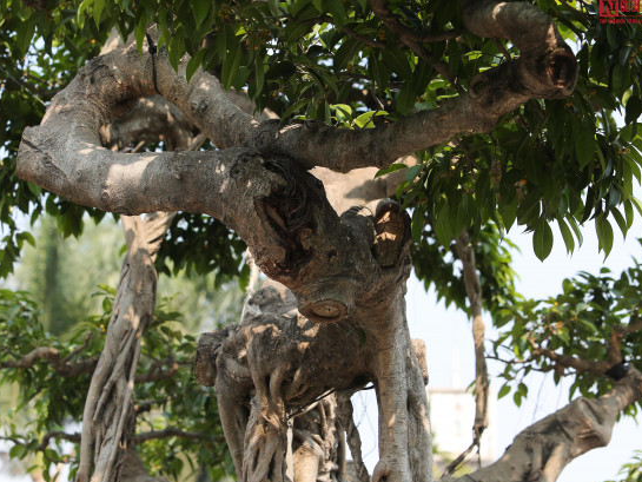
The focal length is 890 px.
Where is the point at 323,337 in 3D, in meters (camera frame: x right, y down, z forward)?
(0.01, 0.36, 3.30)

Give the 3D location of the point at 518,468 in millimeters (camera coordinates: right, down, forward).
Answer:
(966, 1110, 4354)

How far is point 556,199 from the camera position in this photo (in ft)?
8.67

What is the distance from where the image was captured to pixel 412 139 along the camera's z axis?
244 centimetres

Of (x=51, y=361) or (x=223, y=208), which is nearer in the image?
(x=223, y=208)

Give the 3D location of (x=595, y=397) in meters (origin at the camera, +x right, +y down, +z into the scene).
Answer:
(1.54, 0.88, 5.01)

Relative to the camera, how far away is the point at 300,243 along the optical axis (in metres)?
2.62

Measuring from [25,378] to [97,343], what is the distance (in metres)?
0.56

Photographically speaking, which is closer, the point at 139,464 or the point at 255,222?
the point at 255,222

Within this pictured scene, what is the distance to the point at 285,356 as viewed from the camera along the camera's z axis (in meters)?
3.34

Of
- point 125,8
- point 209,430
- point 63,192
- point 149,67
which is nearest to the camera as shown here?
point 125,8

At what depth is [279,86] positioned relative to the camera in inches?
120

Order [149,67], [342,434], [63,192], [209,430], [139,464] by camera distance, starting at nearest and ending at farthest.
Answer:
[63,192]
[149,67]
[342,434]
[139,464]
[209,430]

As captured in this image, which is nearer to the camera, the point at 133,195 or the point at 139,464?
the point at 133,195

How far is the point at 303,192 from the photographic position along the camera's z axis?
2620 millimetres

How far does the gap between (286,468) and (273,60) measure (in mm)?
1698

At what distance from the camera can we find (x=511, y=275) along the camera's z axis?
20.5 ft

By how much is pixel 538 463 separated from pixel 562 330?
3.12ft

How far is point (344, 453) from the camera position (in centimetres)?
429

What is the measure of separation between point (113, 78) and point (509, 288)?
3524 mm

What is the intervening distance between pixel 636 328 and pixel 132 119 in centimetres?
300

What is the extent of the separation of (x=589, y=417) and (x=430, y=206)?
2135mm

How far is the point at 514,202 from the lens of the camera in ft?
8.92
